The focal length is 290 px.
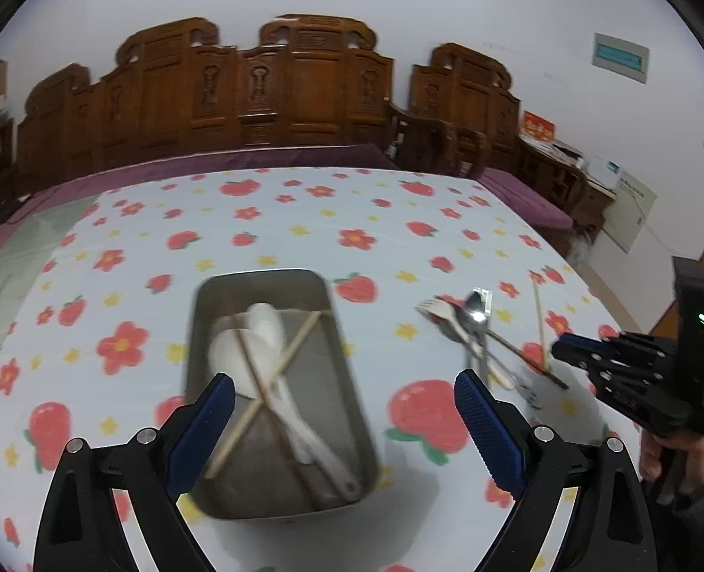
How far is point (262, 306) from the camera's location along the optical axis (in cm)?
27.0

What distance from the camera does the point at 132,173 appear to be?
2.780ft

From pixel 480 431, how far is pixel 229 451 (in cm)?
18.8

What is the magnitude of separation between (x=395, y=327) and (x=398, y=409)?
97mm

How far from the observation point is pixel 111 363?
0.214 meters

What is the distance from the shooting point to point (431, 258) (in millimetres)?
417

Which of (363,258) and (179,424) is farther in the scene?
(363,258)

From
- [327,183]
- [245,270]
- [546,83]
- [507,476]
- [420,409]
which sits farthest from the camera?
[546,83]

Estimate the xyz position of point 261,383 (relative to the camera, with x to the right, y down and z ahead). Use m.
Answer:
(-0.075, 0.081, 0.223)

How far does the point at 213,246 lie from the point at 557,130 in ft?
6.661

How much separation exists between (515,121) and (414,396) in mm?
1726

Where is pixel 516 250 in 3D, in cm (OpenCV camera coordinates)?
(31.2, -6.9, 48.6)

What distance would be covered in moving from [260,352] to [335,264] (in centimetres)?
17.3

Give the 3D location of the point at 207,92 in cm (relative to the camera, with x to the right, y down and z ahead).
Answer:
(-60.9, -83.8, 92.6)

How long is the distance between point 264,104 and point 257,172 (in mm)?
706

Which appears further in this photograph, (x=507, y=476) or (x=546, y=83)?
(x=546, y=83)

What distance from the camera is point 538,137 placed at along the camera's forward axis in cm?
133.6

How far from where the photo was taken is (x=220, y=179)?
1.807 feet

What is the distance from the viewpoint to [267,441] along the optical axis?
0.645 ft

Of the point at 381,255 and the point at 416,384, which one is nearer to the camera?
the point at 416,384

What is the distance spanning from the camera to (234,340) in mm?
230

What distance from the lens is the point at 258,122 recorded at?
105.5 cm

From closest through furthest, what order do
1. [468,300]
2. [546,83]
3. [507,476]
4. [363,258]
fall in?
1. [507,476]
2. [468,300]
3. [363,258]
4. [546,83]
